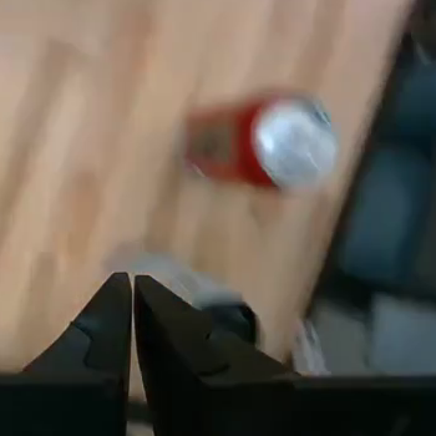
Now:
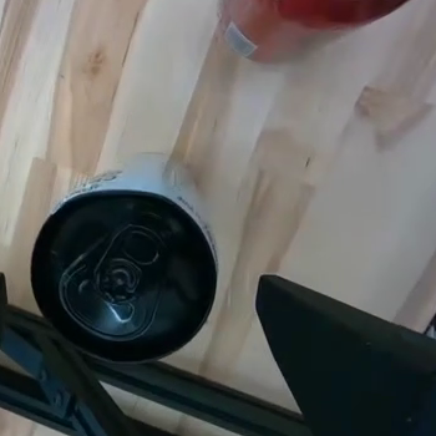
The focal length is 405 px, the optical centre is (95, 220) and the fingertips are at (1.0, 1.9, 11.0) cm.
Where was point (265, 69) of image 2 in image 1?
[196, 183]
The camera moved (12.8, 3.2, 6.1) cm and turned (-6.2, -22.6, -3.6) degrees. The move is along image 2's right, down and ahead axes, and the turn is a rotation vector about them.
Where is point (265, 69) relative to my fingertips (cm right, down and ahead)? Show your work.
Same point in image 1: (196, 183)
Lens distortion: small
Without the rotation = (196, 183) rotated by (6.2, 22.6, 3.6) degrees = (404, 139)
Shift in x = 404 - 265 = 139 px
Pixels from centre = 404 - 95 = 309 px
Depth = (focal length × move right - pixels from centre × move ahead) / shift = (405 × 12.8 - 309 × 6.1) / 139 = (5184 - 1884.9) / 139 = 3299.1 / 139 = 23.7 cm
Right of the camera ≈ 10.1 cm
Down from the camera ≈ -8.9 cm
From the fingertips = (right, down, depth) - fingertips = (10.1, -8.9, 23.7) - (1.0, 1.9, 11.0) = (9.1, -10.8, 12.7) cm
Between the fingers? no
